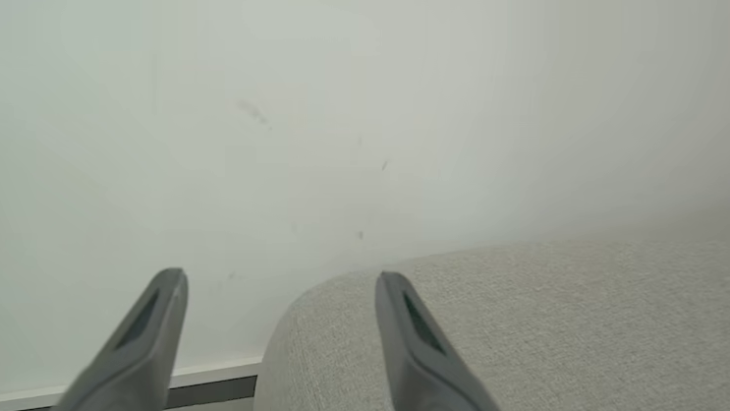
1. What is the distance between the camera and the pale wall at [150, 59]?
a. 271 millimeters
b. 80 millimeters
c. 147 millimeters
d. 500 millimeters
d. 500 millimeters
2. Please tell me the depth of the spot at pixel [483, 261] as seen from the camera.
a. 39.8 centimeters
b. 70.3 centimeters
a. 39.8 centimeters
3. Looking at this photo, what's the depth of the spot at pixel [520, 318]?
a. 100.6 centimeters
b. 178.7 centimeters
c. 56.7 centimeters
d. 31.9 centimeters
d. 31.9 centimeters
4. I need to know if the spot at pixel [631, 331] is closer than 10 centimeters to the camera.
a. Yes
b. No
b. No
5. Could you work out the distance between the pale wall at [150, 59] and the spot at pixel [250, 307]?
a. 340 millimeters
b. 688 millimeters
a. 340 millimeters
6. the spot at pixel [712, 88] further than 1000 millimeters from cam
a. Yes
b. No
b. No
